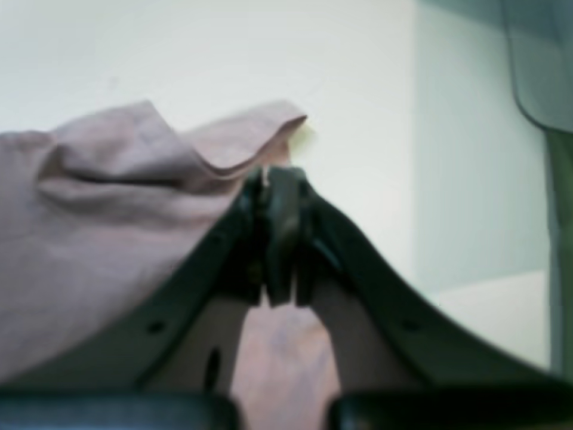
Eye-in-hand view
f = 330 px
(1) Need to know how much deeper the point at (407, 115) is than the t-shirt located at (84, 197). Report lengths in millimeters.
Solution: 98
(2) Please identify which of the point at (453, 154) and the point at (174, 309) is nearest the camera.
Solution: point at (174, 309)
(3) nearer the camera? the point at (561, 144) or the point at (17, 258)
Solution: point at (17, 258)
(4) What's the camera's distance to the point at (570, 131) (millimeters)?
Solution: 324
